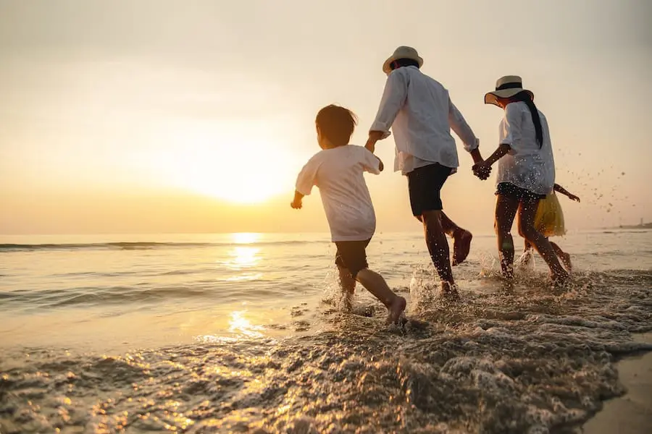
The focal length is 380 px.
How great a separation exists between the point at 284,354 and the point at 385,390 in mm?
733

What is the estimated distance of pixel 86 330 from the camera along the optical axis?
9.68 ft

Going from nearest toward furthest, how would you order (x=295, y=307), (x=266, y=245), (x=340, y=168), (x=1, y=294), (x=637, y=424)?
(x=637, y=424) → (x=340, y=168) → (x=295, y=307) → (x=1, y=294) → (x=266, y=245)

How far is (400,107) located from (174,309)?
293cm

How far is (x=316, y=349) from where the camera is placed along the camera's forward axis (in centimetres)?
219

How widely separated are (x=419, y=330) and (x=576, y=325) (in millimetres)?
1026

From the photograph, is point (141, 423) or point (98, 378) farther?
point (98, 378)

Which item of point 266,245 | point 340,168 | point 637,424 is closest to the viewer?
point 637,424

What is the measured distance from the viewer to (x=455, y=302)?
332 cm

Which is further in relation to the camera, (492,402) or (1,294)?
(1,294)

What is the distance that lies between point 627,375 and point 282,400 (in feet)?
5.07

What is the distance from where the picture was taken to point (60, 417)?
1552 mm

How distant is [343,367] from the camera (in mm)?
1875

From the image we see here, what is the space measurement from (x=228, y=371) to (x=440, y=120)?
9.53ft

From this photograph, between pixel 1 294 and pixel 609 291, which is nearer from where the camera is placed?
pixel 609 291

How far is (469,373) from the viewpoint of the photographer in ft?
5.61

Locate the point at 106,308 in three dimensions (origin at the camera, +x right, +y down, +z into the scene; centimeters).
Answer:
(-222, 93, 384)

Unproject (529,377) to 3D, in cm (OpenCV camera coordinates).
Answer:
(89, 71, 166)

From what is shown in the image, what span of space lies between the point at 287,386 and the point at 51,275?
6.52 m

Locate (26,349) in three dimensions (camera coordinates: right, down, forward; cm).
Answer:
(-191, 84, 242)

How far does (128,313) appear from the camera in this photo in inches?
142

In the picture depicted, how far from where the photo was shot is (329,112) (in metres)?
3.24

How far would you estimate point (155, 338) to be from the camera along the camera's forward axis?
2662 millimetres
